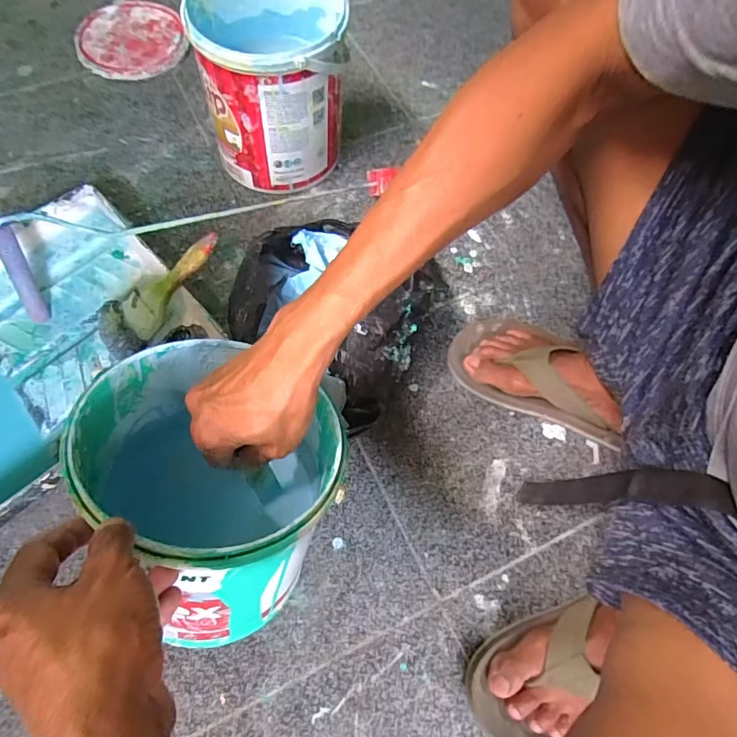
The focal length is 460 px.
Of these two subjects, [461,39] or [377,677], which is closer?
[377,677]

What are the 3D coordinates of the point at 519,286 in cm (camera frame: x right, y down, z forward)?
(19.8, -10.6, 64.0)

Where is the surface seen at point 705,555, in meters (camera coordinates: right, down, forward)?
(0.207, 0.118, 0.296)

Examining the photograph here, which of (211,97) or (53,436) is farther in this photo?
(211,97)

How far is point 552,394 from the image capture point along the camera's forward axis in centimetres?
52.4

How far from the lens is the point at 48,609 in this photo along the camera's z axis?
16.5 centimetres

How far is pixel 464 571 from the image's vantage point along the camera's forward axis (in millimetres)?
481

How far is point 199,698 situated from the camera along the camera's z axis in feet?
1.34

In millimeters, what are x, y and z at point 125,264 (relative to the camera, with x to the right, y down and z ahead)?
(-298, -125, 555)

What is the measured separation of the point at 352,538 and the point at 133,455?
23.8 centimetres

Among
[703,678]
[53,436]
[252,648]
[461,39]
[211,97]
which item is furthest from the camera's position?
[461,39]

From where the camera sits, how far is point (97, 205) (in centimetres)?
57.3

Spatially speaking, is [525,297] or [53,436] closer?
[53,436]

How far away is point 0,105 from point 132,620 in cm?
88.6

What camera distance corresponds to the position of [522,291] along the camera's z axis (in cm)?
63.4

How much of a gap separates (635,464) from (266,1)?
0.68 m

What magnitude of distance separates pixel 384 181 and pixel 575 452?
0.42 metres

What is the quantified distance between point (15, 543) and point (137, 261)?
341 millimetres

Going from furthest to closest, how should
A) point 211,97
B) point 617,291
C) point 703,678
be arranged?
point 211,97 > point 617,291 > point 703,678

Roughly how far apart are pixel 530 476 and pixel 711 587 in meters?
0.25

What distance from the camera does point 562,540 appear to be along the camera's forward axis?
0.51 meters

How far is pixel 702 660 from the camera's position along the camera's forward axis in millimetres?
239

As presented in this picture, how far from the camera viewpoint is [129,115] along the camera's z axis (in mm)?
722
